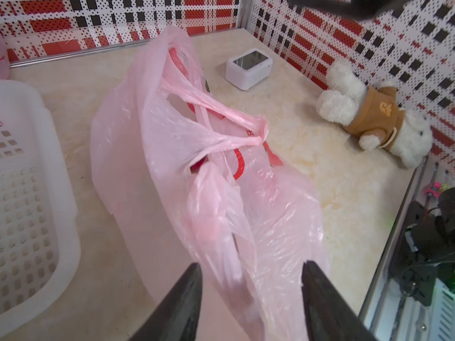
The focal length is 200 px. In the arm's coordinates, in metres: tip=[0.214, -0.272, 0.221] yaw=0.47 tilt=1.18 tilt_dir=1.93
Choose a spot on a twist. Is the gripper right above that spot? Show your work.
Twist: pixel (257, 130)
Going straight down, the gripper lands at: (208, 315)
Gap right in the image ≈ 0.022 m
Gap up in the image ≈ 0.147 m
Image right, in the arm's axes = (cos(yaw), sin(yaw)) = (cos(0.47), sin(0.47)) = (0.892, 0.453)
Image up, in the arm's axes = (-sin(yaw), cos(yaw)) = (-0.453, 0.892)
Move = gap right × image right + gap up × image up = 0.022 × (0.892, 0.453) + 0.147 × (-0.453, 0.892) = (-0.047, 0.141) m
Target = tip + move = (0.214, -0.272) + (-0.047, 0.141) = (0.167, -0.131) m
Distance to move = √((-0.047)² + 0.141²) = 0.149 m
Lined up (within 0.02 m)? 0.149 ≥ 0.02, so no
